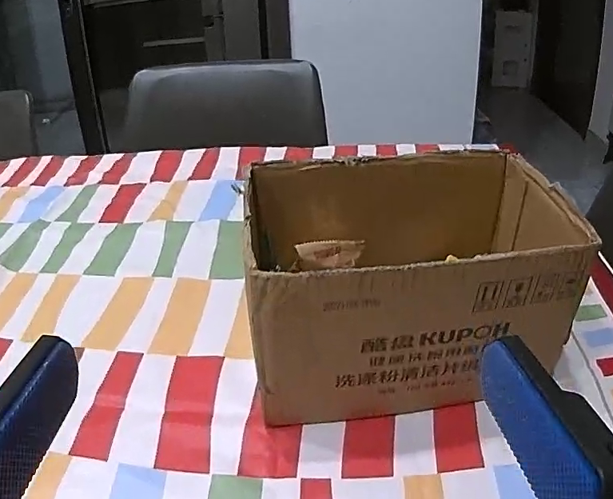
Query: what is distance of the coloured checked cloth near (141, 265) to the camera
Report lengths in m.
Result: 0.529 metres
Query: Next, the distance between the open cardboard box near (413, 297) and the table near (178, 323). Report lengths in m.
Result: 0.252 metres
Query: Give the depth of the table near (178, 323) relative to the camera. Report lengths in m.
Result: 0.454 metres
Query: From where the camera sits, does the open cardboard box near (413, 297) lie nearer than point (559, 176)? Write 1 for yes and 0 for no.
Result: 1
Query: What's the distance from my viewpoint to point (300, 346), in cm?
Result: 30.2 centimetres
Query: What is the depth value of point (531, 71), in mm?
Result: 3272 millimetres
